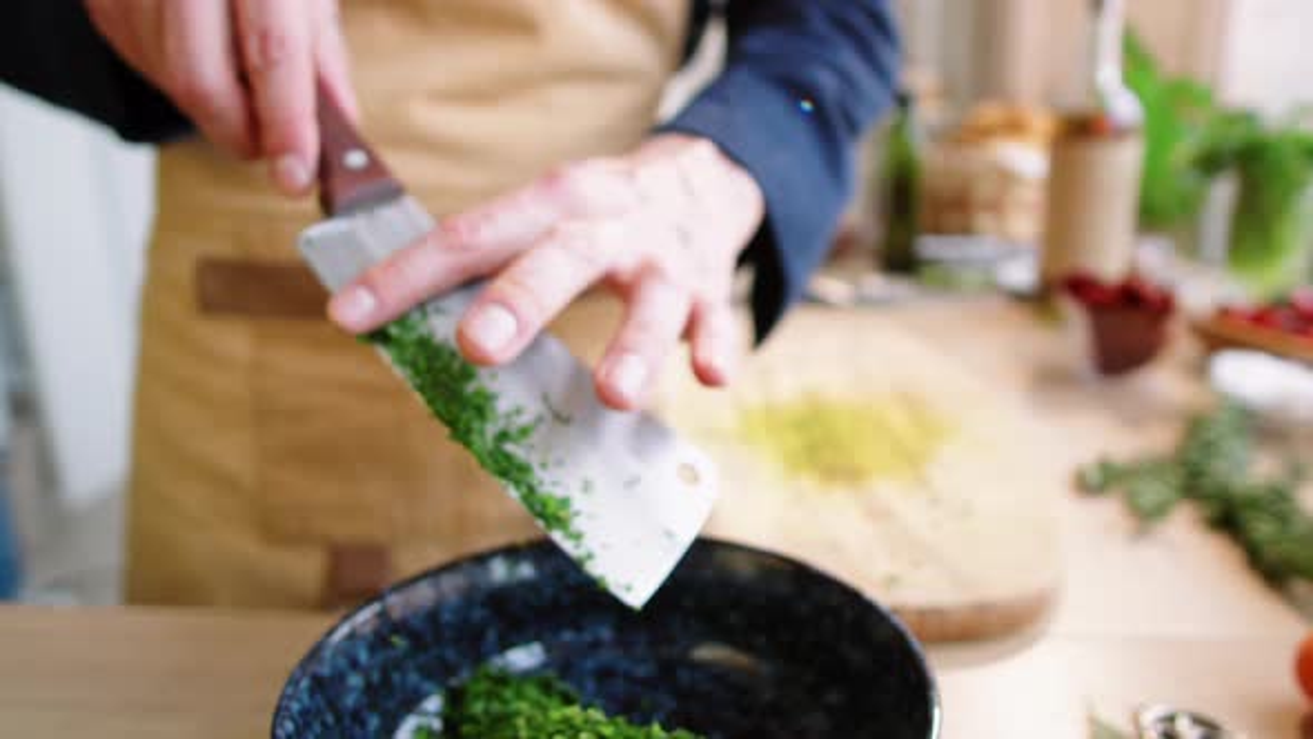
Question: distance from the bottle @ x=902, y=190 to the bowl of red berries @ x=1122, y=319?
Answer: 44 centimeters

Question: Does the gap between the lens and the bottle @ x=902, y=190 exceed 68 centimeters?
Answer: Yep

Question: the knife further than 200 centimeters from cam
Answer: Nope

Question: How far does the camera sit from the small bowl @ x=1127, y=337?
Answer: 121 centimeters

